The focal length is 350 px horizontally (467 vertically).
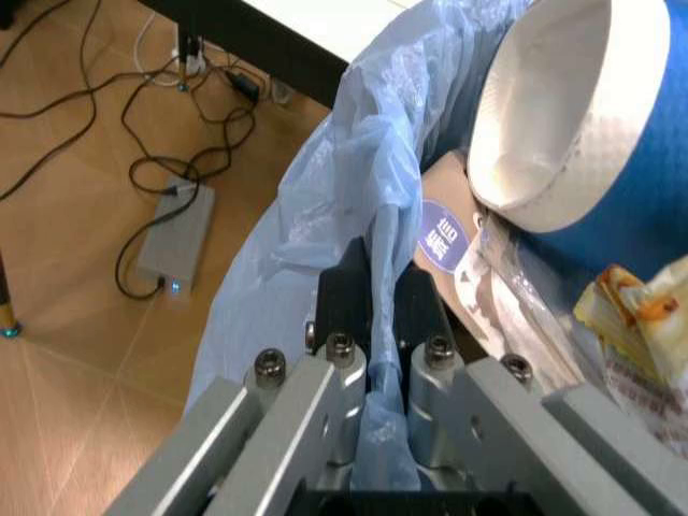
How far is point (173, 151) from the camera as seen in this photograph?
1101 mm

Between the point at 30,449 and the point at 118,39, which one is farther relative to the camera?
the point at 118,39

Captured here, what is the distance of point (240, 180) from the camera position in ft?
3.751

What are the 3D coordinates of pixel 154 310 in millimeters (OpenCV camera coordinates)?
(-477, 95, 885)

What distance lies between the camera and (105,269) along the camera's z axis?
0.884 m

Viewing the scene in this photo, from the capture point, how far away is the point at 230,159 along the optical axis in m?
1.166

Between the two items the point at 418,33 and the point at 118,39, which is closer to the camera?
the point at 418,33

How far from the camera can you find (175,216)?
965 millimetres

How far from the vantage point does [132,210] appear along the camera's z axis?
0.974 metres

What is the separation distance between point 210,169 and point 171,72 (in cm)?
35.1

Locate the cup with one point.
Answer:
(581, 119)

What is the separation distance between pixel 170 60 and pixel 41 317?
793 mm

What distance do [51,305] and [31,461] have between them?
25.8 centimetres

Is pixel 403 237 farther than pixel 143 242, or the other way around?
pixel 143 242

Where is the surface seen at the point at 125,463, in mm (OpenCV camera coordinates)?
(-461, 325, 738)

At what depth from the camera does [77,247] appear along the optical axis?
0.882 meters

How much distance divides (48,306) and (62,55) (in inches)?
26.79

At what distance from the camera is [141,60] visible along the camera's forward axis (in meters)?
1.211
